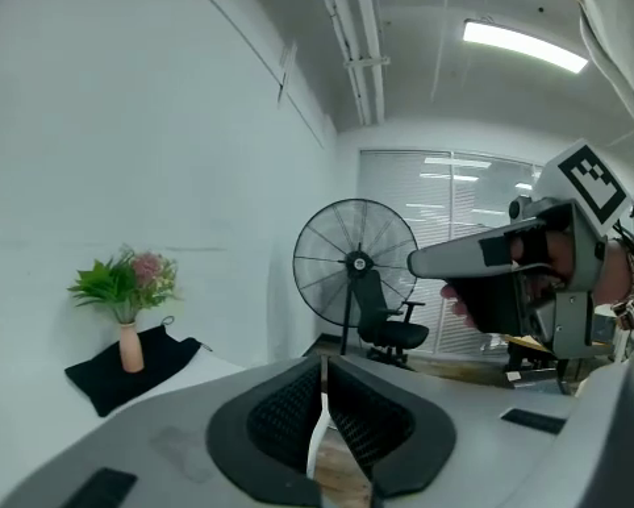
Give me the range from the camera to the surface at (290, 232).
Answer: ~134.9 cm
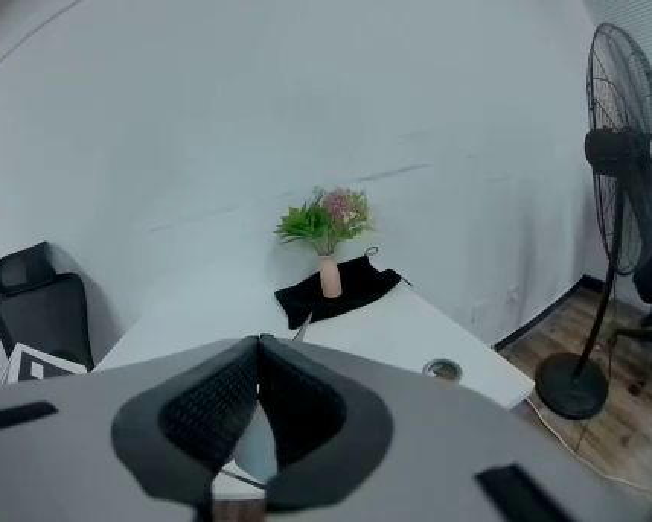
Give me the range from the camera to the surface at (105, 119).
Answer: ~42.8 cm
